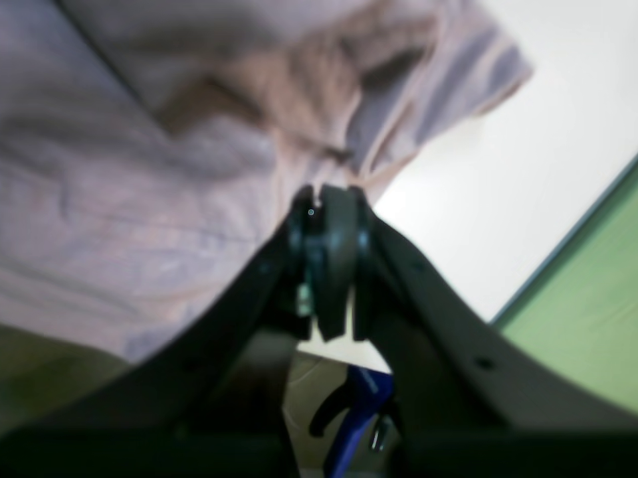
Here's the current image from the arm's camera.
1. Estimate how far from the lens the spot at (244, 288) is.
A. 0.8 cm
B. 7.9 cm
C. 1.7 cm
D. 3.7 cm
B.
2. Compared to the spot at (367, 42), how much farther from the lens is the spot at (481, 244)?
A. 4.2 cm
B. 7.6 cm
B.
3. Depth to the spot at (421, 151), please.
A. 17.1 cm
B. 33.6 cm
A.
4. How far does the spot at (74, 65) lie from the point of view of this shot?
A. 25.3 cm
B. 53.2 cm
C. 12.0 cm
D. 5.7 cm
C.
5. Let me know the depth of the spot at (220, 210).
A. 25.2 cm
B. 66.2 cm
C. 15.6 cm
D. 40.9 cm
C.
